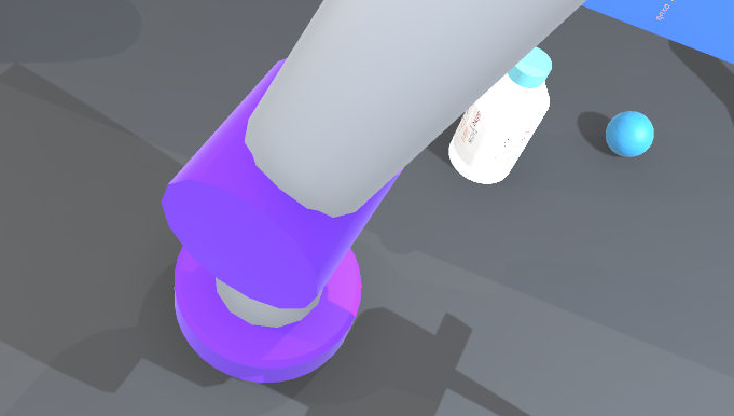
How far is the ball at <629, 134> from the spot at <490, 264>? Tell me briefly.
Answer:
6.9 inches
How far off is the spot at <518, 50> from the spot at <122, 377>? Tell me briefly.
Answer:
It comes to 14.5 inches.
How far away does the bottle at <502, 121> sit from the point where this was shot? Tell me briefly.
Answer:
Close to 24.0 inches.
